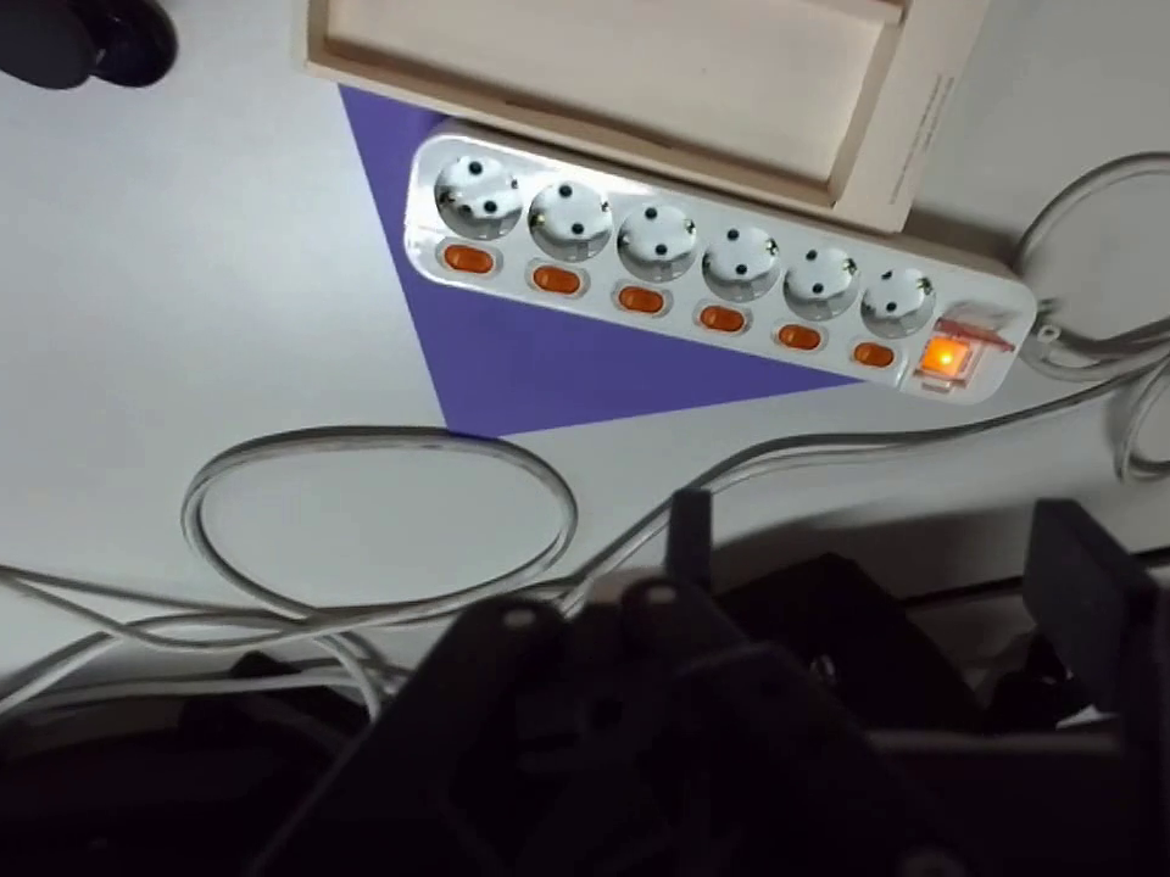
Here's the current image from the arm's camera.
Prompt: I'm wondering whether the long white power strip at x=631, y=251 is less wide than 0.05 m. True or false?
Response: false

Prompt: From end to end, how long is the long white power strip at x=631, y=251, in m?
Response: roughly 0.304 m

